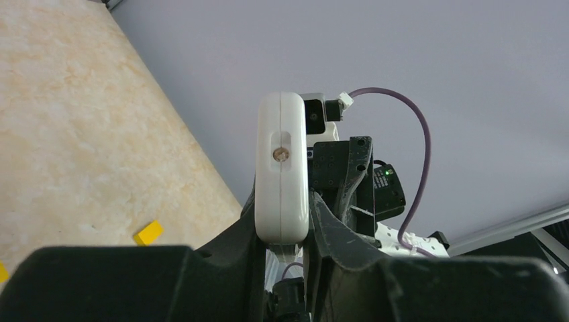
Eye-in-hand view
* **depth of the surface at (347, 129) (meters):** 0.76
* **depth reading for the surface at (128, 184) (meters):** 0.50
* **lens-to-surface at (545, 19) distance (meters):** 0.62
